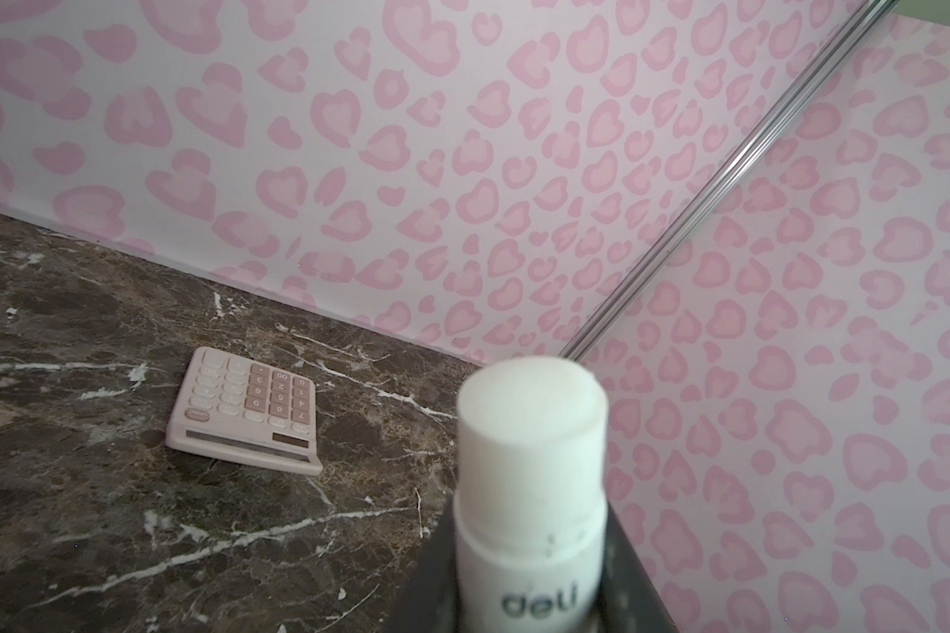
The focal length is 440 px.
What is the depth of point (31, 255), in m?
0.396
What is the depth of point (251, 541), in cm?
34.5
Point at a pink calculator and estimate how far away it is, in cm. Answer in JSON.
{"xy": [245, 413], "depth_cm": 39.6}
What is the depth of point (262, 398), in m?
0.422
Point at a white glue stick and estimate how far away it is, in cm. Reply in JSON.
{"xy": [531, 499], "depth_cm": 5.9}
